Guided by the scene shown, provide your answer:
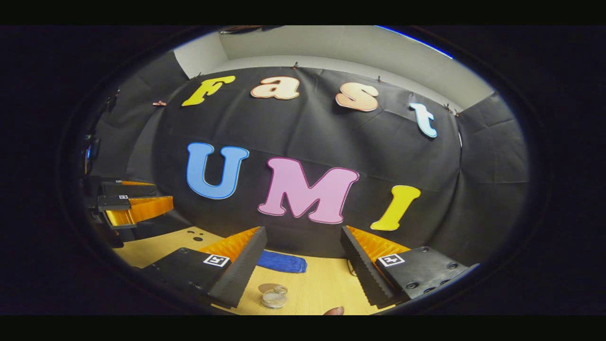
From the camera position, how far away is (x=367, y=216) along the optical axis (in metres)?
0.74

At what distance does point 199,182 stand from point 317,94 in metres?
0.86

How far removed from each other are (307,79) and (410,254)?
99.9 cm

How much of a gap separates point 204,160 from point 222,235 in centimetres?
50.3

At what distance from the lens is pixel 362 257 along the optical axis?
8.9 cm

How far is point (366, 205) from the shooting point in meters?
0.74

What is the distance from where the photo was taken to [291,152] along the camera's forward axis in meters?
0.74

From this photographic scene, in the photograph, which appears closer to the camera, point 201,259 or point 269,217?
point 201,259

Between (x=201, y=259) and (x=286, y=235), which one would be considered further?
(x=286, y=235)

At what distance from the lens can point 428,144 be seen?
0.75m

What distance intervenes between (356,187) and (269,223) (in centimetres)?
50.0

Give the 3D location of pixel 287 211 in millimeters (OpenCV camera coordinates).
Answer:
(-85, 214, 744)

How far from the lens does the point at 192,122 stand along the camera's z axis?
0.65 m

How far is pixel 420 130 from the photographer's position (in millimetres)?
739

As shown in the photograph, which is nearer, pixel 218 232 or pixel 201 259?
pixel 201 259

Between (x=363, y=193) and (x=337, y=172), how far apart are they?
7.55 inches

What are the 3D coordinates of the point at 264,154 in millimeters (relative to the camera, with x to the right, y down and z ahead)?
(-197, -112, 738)

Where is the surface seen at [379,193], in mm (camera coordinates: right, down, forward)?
(406, 120, 736)

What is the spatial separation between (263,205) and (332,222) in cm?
36.5

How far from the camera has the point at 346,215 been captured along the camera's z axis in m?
0.74

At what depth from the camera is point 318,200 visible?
73.9 cm
